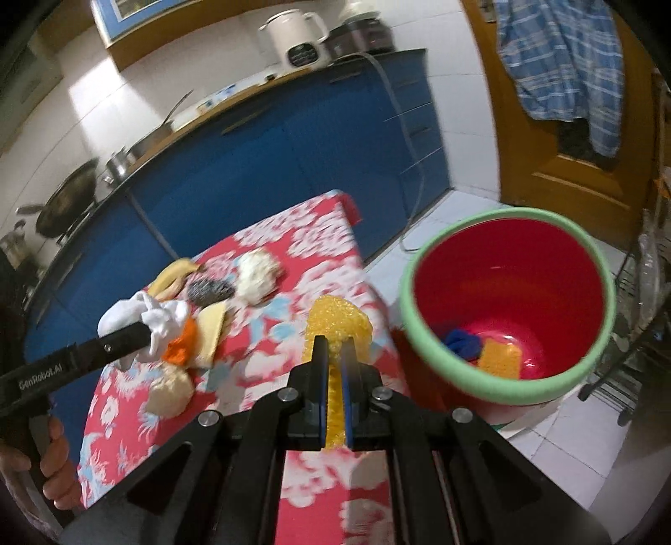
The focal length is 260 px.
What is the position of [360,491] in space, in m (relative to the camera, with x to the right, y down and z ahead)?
(0.018, 0.142, 0.127)

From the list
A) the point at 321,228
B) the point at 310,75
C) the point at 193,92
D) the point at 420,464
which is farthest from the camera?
the point at 193,92

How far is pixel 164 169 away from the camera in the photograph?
1.687ft

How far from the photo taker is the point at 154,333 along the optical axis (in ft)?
0.493

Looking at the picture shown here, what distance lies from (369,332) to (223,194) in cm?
65.5

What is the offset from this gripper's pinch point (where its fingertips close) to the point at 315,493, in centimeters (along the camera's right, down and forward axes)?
(-1.4, 11.5, 0.5)

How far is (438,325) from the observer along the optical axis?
37.4 cm

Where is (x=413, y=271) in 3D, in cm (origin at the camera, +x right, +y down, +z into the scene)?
(8.6, -0.6, 27.0)

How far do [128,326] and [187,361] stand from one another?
121 mm

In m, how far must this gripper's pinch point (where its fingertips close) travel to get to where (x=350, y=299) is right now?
0.125

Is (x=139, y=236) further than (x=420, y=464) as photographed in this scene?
Yes

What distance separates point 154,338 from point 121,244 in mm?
585

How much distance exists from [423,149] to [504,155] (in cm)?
38.2

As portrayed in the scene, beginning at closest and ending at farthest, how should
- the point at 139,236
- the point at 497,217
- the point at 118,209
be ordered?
the point at 497,217 → the point at 118,209 → the point at 139,236

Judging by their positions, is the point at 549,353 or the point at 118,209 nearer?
the point at 549,353

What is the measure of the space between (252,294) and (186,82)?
113.6 cm

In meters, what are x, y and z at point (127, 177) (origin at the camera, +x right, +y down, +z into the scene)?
(-0.501, -0.245, 0.441)

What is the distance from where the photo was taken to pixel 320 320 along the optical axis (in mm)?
145

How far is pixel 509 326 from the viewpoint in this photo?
0.372 metres

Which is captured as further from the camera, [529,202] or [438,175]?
[438,175]

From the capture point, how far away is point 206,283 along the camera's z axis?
32.1 cm

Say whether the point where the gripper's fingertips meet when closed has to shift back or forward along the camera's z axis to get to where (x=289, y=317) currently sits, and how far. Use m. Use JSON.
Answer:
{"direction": "forward", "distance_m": 0.139}

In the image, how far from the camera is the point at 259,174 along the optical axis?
677mm

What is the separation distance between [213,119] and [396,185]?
753mm

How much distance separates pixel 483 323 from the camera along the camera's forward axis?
400 mm

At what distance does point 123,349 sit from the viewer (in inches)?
4.96

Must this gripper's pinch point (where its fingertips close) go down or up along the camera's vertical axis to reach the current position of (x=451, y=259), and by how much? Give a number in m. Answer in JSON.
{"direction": "up", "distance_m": 0.061}
